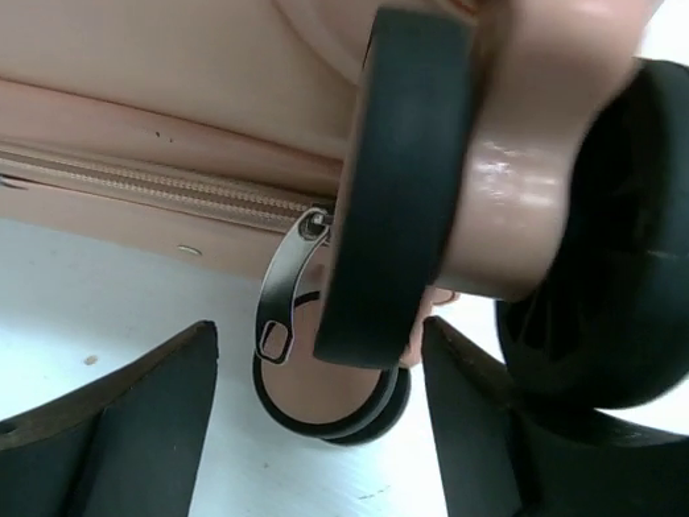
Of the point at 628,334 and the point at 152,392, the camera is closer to the point at 628,334.
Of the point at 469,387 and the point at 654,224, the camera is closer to the point at 654,224.
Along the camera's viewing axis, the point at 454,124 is 78 millimeters out.
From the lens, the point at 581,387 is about 81 millimeters away.
